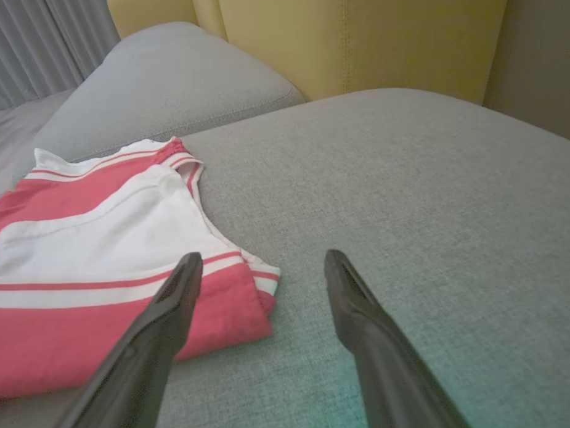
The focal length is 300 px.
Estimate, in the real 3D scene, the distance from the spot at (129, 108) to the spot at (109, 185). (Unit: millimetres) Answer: 374 millimetres.
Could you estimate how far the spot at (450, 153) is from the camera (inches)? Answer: 9.3 inches.
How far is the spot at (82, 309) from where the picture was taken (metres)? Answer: 0.135 metres.
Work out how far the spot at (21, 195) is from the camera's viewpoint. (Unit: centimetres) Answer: 25.3 centimetres.
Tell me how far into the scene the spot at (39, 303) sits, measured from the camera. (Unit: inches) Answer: 5.4 inches.
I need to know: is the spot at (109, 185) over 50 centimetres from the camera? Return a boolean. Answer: False
